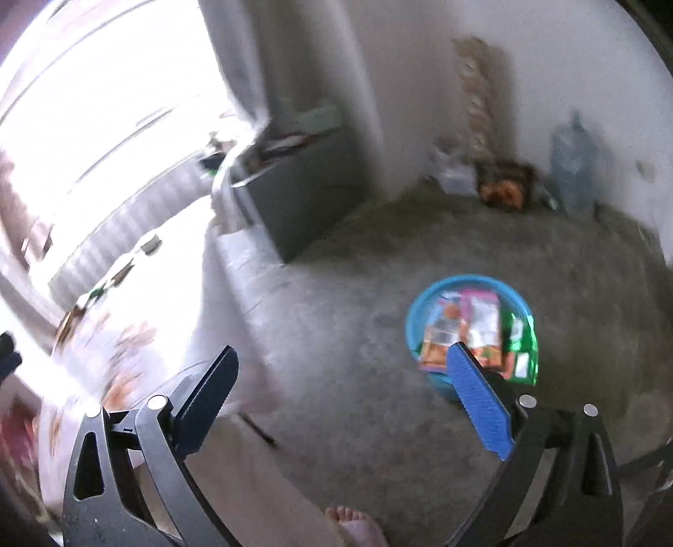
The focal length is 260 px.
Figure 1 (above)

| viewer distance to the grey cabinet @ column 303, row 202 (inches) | 44.1 |
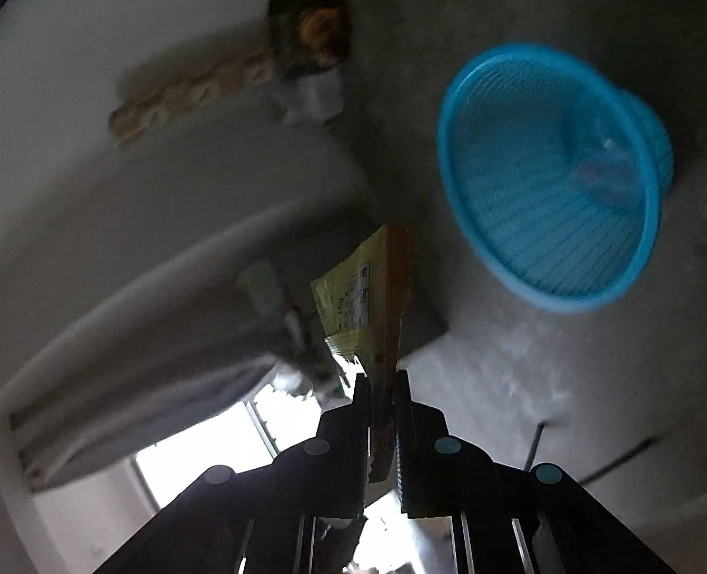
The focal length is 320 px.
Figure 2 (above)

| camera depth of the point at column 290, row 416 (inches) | 92.4 |
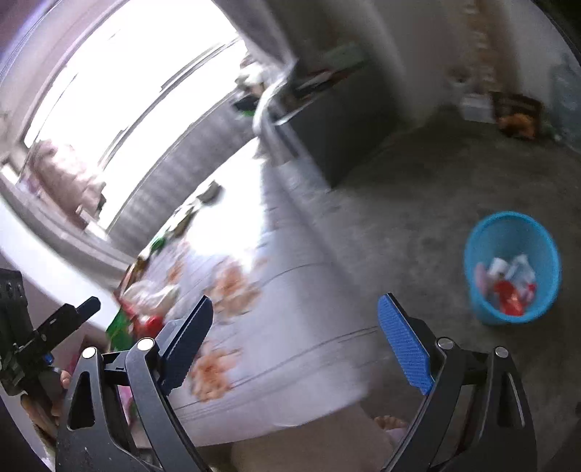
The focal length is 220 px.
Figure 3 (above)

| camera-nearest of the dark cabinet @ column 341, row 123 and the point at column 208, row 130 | dark cabinet @ column 341, row 123 |
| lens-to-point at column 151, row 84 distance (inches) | 58.9 |
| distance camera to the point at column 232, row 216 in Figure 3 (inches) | 16.3 |
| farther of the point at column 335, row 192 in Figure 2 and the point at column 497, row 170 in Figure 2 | point at column 335, row 192 in Figure 2 |
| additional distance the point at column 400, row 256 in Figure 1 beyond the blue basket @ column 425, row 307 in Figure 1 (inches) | 17.6 |
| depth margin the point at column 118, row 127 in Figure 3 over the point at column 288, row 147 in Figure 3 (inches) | 23.7 |
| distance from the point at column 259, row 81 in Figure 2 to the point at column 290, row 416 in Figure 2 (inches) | 87.2 |
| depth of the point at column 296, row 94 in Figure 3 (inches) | 34.6 |
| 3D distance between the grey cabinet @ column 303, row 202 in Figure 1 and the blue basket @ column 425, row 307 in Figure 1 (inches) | 30.8 |
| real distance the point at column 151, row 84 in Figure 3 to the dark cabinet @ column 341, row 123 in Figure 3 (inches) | 79.8 |
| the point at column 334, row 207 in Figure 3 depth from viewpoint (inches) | 39.8 |
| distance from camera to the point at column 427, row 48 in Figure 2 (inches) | 21.6 |
